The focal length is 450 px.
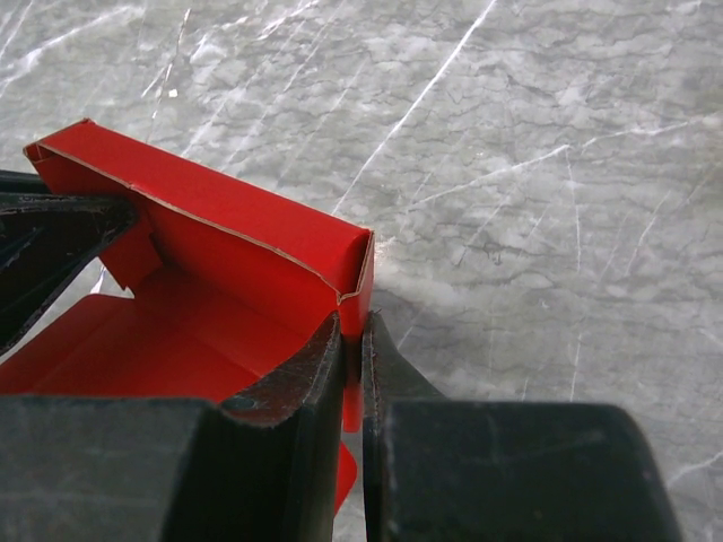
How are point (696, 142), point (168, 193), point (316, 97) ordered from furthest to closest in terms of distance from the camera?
point (316, 97) → point (696, 142) → point (168, 193)

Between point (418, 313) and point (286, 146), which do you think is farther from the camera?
point (286, 146)

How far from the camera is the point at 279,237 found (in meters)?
0.121

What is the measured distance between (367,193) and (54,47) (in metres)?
0.257

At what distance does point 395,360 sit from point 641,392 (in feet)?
0.582

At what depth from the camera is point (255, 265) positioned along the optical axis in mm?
176

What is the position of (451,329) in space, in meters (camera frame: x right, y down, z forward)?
(0.043, 0.032, 0.237)

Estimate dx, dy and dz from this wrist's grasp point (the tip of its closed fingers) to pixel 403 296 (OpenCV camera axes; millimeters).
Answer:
(24, -3, 95)

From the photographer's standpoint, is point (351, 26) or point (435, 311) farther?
point (351, 26)

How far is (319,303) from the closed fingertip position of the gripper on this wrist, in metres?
0.022

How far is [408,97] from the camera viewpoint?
260 mm

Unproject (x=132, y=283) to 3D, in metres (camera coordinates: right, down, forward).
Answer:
(-0.115, 0.007, 0.214)

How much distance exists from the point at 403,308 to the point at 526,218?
82mm

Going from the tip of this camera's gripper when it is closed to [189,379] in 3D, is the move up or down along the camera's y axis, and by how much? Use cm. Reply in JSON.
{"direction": "down", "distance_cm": 2.7}

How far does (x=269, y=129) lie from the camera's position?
273mm

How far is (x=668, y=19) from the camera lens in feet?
0.783

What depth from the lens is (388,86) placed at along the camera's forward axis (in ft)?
0.862

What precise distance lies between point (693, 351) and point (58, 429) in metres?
0.259

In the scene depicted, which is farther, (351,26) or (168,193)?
(351,26)

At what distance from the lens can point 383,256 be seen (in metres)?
0.249

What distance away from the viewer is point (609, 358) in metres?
0.221

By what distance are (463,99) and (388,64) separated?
0.051m

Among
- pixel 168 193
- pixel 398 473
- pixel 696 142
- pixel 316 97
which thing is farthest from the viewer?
pixel 316 97

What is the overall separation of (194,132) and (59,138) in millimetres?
133

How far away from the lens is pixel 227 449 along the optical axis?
3.8cm

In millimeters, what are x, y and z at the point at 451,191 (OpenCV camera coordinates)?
(45, -43, 247)

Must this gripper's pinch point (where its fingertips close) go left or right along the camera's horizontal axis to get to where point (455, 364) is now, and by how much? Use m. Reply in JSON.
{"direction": "right", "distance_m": 0.051}
